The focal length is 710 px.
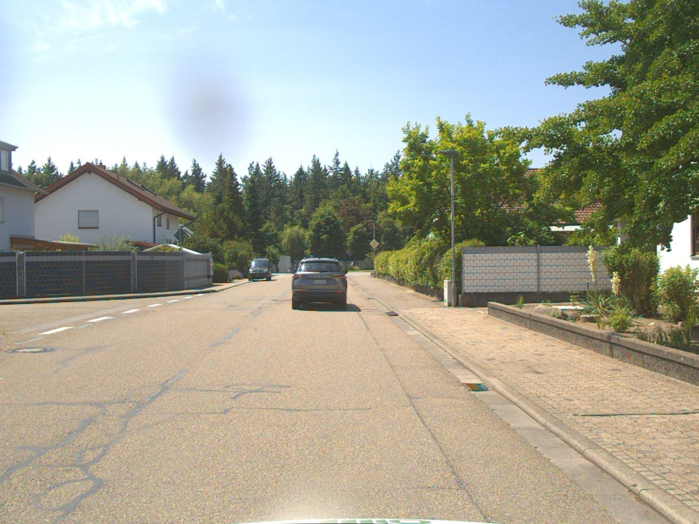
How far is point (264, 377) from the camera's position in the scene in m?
9.10

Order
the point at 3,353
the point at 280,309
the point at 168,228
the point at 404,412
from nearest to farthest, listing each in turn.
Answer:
the point at 404,412 < the point at 3,353 < the point at 280,309 < the point at 168,228

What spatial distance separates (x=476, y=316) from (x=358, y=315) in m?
3.50

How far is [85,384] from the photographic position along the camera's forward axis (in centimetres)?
871

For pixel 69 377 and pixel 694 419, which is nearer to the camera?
pixel 694 419

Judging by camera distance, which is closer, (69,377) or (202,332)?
(69,377)

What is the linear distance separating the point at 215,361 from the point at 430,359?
3.33 m

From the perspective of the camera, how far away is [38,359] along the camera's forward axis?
1109 cm

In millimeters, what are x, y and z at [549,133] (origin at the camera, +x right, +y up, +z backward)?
(3232, 1987, -11463)

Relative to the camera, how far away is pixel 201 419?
6701 millimetres

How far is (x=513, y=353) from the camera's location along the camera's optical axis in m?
11.4

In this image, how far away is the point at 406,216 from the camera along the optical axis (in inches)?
1060

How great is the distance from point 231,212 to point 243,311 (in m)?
58.8

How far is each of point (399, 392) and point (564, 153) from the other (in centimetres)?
535

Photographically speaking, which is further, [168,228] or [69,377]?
[168,228]

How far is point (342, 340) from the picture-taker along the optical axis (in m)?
13.4

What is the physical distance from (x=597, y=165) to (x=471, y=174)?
1405cm

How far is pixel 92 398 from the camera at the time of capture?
25.5 ft

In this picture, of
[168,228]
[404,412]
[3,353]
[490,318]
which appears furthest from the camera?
[168,228]

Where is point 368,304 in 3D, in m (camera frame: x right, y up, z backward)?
(0.70, -1.44, -25.21)

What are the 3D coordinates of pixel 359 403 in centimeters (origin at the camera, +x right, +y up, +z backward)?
(11, -145, -757)

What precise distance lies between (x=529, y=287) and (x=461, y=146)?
5563mm

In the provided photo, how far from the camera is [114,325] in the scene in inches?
659
